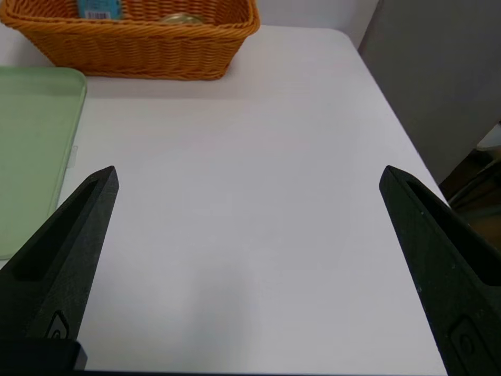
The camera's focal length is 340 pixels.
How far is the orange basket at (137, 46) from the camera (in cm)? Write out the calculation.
Actual span ≈ 24.4 cm
Opposite edges: (29, 40), (244, 40)
Apparent span = 244 - 29 = 215 px
Distance = focal length × actual span / apparent span = 340 × 24.4 / 215 = 38.6 cm
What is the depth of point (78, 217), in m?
0.091
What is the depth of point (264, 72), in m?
0.471
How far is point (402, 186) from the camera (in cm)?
10.4
